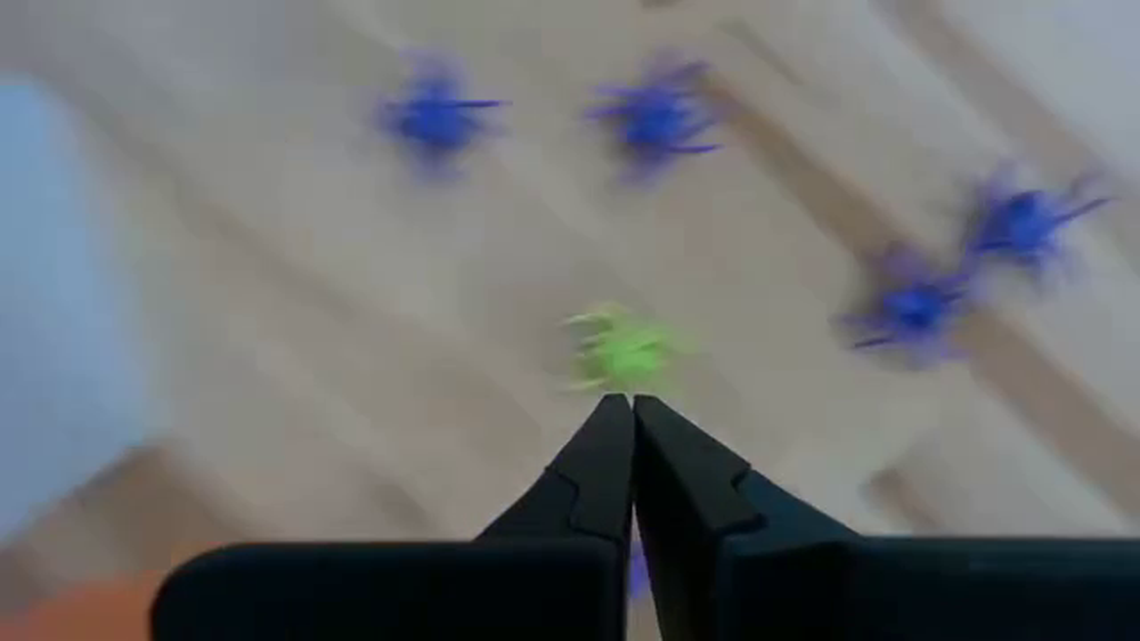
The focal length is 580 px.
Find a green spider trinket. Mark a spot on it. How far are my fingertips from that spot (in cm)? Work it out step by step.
Where the fingertips would meet: at (637, 418), depth ≈ 10.9 cm
Green spider trinket: at (620, 349), depth ≈ 15.7 cm
Forward = object depth − fingertip depth = 15.7 − 10.9 = 4.8 cm
Right of the fingertips ≈ 0.0 cm
Down from the fingertips ≈ -1.0 cm
Total distance = √(forward² + right² + down²) = √(4.8² + 0.0² + (-1.0)²) = 4.9 cm
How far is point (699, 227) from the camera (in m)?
0.149
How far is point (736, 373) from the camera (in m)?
0.155
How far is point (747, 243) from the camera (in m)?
0.149
